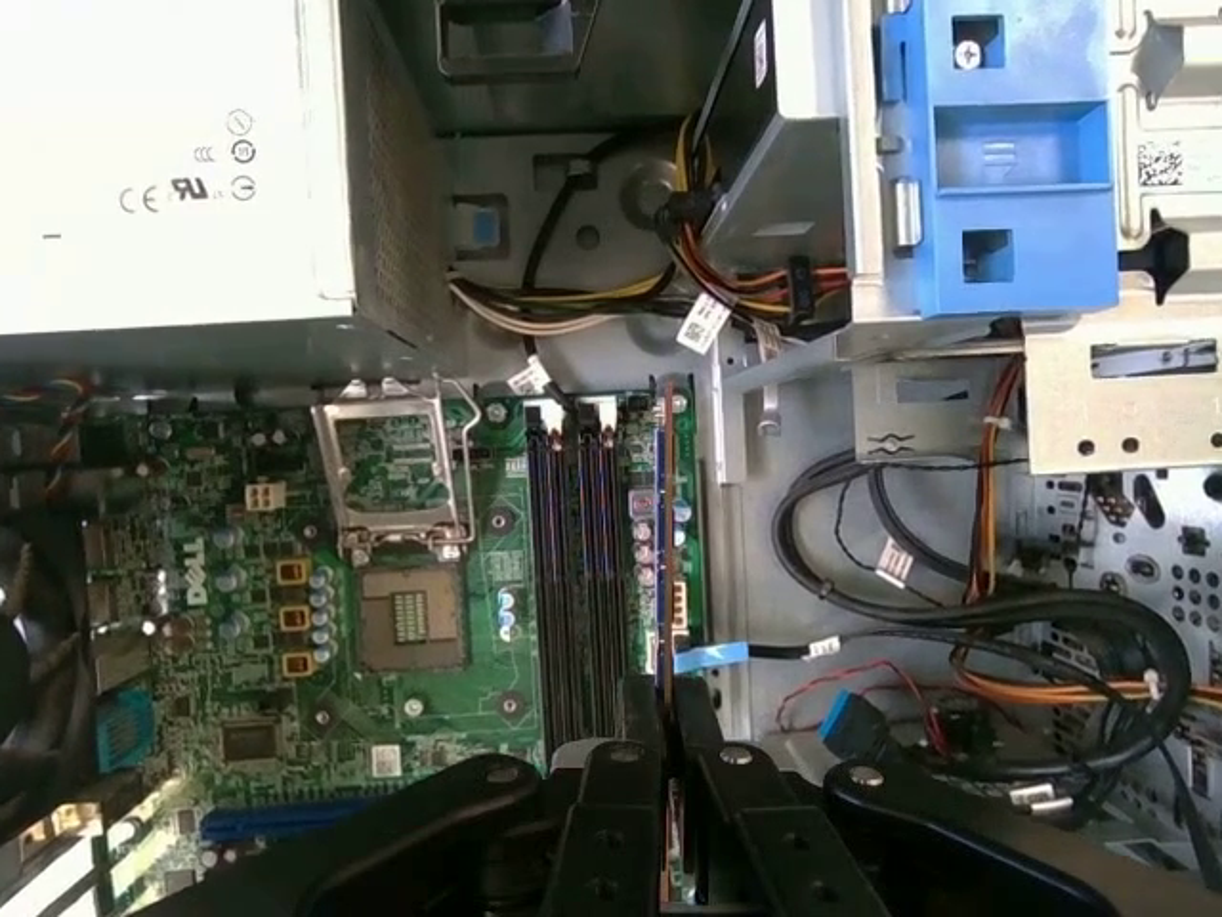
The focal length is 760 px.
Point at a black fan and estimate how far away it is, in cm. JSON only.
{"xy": [44, 673], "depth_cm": 23.1}
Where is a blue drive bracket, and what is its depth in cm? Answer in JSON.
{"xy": [995, 113], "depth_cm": 15.5}
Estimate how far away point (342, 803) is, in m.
0.305
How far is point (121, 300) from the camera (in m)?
0.157
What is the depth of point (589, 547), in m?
0.301
